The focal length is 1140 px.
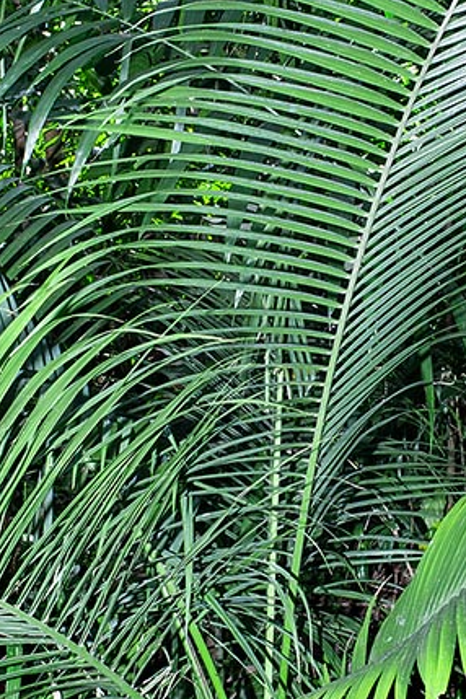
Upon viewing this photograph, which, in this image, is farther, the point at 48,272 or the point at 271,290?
the point at 48,272

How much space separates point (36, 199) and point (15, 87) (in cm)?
52

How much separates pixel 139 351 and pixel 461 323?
22.7 inches

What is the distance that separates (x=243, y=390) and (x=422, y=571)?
0.37m

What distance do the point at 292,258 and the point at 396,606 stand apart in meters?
0.38

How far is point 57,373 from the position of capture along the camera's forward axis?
1657 mm

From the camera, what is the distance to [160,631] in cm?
147

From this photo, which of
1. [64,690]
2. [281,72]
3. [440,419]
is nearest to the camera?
[281,72]

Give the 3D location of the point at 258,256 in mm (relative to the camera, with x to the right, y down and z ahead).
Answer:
(27, -97, 1205)

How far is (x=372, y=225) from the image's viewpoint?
1.20m

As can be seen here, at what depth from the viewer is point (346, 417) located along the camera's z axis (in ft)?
4.46

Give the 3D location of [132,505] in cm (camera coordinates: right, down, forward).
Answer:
(-11, 18, 132)

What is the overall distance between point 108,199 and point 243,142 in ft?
1.82

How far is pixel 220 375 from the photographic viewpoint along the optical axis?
1.45 metres

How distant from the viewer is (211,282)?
1.27m

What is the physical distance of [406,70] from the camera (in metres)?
1.11

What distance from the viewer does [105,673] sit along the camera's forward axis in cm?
127

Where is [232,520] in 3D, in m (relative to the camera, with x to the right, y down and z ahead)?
(0.00, 0.22, 1.48)

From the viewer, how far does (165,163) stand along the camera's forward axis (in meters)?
1.89

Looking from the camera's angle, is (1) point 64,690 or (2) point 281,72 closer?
(2) point 281,72

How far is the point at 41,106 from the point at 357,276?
51 centimetres

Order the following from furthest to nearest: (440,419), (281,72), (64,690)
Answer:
(440,419) → (64,690) → (281,72)

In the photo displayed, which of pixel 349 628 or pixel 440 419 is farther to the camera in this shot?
pixel 440 419
